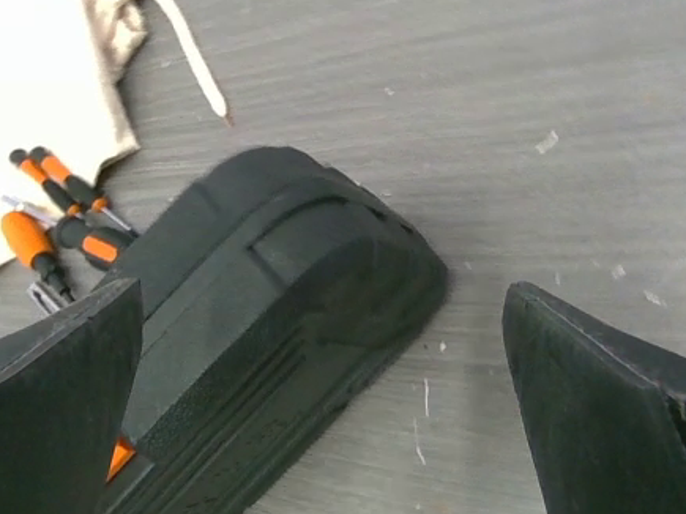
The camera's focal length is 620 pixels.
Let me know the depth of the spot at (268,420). 24.7 cm.
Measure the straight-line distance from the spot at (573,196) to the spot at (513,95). 6.5 cm.
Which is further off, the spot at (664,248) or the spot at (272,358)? The spot at (664,248).
